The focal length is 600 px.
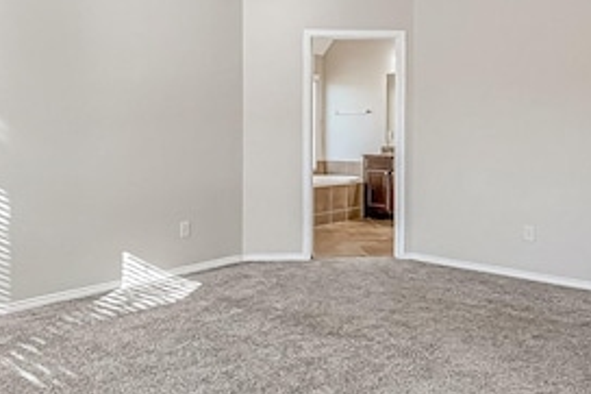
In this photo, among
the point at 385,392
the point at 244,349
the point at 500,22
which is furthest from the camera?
the point at 500,22

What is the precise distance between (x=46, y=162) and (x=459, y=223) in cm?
318

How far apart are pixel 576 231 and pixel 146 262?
308cm

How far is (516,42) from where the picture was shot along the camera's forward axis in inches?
177

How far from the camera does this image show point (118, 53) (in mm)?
4068

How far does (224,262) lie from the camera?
4956mm

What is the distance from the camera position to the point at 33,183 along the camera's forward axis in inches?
144

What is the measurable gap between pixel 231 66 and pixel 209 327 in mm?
2356

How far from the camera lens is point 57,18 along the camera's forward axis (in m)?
3.69

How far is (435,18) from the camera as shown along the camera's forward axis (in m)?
4.92

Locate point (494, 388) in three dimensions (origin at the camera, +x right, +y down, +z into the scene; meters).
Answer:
(0.82, 0.77, 2.59)

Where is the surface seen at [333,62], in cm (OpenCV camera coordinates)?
(57, -208, 889)

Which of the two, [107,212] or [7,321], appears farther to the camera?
[107,212]

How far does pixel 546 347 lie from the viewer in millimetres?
3095

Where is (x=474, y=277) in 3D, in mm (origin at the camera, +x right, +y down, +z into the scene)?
(1344, 577, 4597)

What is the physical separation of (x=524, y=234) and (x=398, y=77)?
1.64 m

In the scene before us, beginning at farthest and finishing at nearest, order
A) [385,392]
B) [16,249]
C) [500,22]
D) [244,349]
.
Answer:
1. [500,22]
2. [16,249]
3. [244,349]
4. [385,392]

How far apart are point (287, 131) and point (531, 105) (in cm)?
193

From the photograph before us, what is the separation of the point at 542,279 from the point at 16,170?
3.68m

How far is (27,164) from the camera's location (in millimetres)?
3613

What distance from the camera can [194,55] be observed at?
4.58 metres

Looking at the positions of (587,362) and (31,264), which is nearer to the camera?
(587,362)

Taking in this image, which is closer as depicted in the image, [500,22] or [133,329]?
[133,329]
